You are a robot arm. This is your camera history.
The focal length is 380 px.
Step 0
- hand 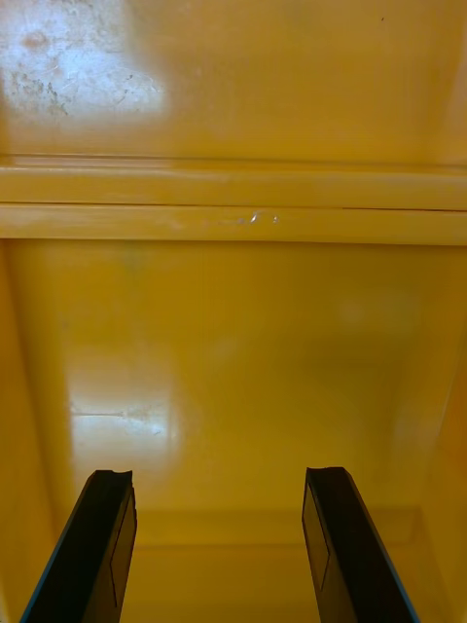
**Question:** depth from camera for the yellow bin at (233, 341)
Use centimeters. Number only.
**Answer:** 25.8

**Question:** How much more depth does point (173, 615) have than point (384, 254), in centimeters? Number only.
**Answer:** 4.1

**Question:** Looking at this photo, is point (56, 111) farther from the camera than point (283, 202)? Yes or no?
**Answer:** yes

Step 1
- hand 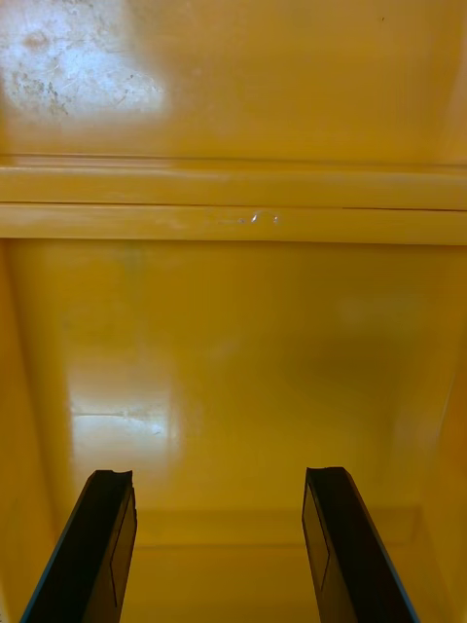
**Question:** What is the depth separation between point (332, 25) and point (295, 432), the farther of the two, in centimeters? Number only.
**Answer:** 8.6

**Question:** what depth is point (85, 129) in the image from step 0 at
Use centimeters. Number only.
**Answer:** 21.3

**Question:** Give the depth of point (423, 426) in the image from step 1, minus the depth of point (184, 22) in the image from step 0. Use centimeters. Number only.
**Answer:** 8.9

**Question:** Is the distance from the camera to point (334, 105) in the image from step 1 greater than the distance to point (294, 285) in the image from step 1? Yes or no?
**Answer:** no

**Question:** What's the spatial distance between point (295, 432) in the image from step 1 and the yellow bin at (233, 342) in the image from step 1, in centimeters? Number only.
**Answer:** 8.8

